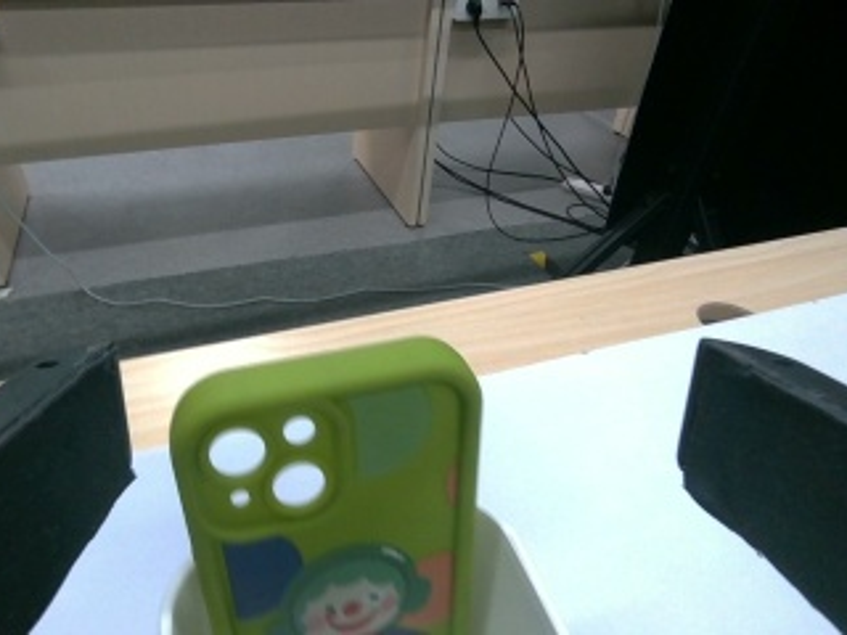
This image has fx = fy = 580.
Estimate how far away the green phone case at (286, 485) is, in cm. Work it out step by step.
Physical size ~ 7.5 cm
Edges: (178, 485), (475, 485)
Apparent size = 475 - 178 = 297 px
Depth = focal length * physical size / apparent size = 580 * 7.5 / 297 = 14.6 cm
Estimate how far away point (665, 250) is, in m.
1.42
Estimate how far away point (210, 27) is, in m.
1.30
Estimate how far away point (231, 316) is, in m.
1.46
